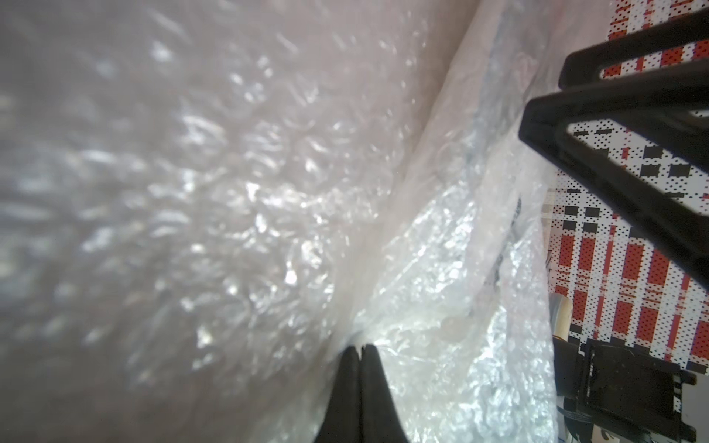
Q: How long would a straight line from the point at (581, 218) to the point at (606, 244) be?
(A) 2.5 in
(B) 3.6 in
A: (A)
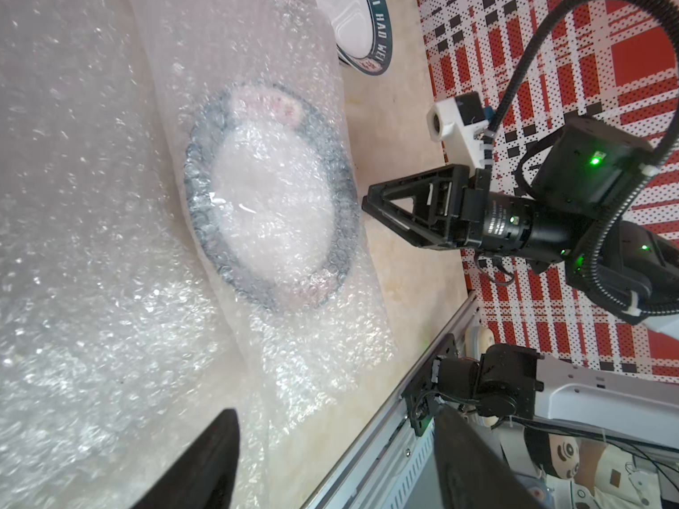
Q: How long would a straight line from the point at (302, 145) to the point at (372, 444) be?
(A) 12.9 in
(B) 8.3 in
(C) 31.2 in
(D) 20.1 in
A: (A)
